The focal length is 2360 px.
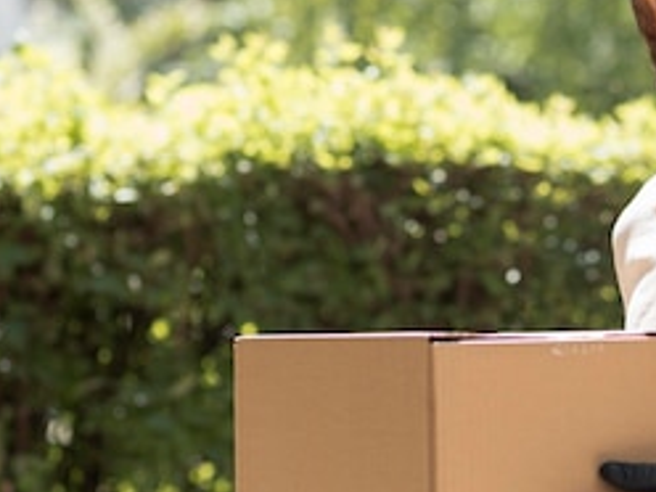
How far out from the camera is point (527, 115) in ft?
15.2

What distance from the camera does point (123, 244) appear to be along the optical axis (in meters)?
4.48

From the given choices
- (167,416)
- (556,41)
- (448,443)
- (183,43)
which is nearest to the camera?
(448,443)

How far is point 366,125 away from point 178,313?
0.50 m

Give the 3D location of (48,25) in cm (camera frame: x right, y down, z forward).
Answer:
(-264, -210, 2271)

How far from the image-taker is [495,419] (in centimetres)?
211

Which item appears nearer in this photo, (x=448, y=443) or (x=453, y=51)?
(x=448, y=443)

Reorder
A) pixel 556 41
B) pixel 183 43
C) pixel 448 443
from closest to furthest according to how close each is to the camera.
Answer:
pixel 448 443, pixel 556 41, pixel 183 43

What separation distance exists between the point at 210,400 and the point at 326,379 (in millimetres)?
2286

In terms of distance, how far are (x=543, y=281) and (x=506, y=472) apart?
242 centimetres

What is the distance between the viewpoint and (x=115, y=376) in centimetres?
461

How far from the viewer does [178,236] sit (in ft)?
14.9

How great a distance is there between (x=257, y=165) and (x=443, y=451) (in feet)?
8.00

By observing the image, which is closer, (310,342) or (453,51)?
(310,342)

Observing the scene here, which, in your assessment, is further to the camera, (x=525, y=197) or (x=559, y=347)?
(x=525, y=197)

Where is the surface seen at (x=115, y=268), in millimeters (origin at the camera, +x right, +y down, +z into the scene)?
(-400, 42, 4498)

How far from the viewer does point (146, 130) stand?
179 inches

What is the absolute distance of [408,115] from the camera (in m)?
4.54

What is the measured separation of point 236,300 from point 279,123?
1.14 feet

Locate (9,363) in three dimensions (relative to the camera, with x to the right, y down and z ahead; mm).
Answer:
(-607, 225, 4568)

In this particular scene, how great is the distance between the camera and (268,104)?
4586 millimetres

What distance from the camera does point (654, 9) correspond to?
7.81ft

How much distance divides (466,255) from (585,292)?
246mm
